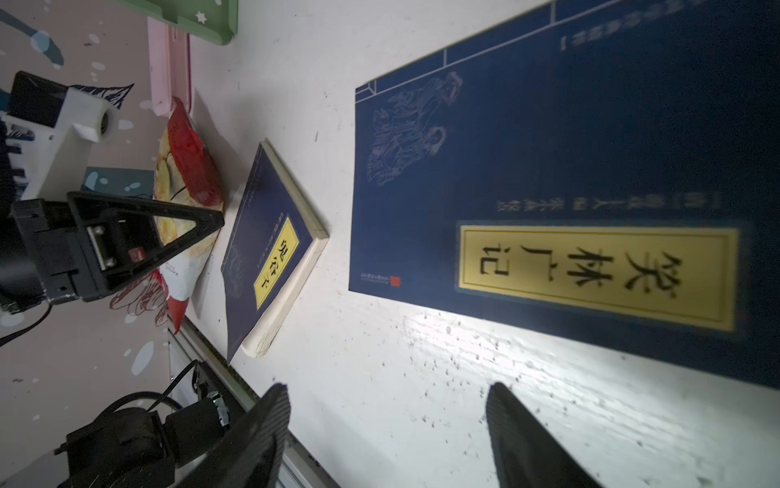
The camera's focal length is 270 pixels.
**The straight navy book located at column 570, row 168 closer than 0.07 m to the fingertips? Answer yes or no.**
No.

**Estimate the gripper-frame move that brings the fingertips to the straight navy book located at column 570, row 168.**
0.073 m to the right, then 0.063 m up, then 0.049 m forward.

